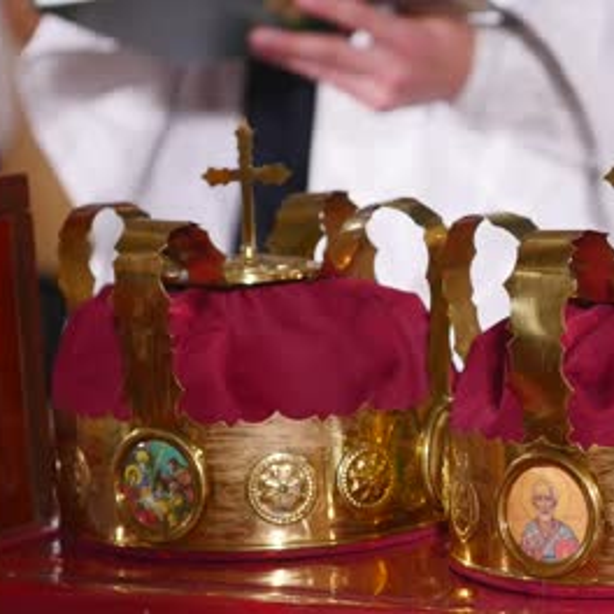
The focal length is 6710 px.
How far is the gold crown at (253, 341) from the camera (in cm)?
286.2
